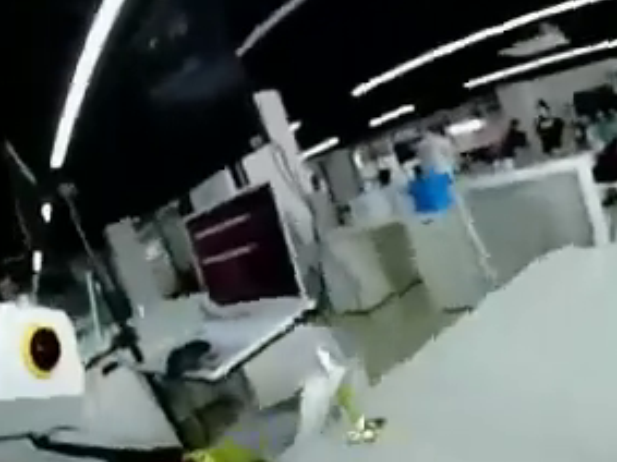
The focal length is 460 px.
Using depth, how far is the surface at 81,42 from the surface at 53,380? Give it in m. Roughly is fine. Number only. 3.10
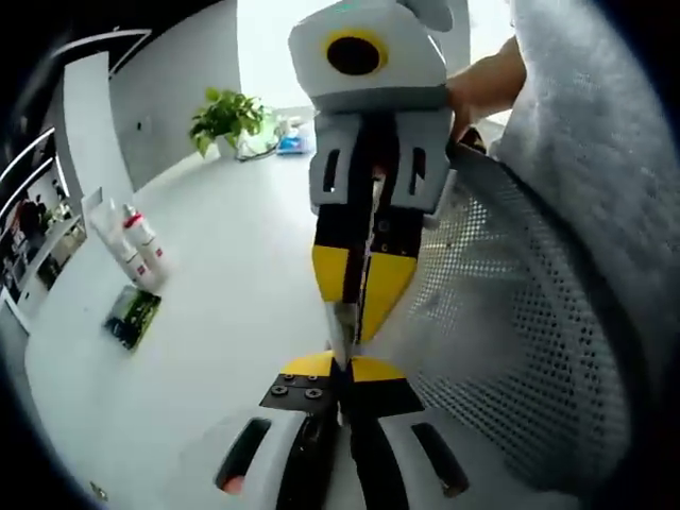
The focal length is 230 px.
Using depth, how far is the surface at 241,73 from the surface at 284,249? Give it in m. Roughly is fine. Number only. 2.55
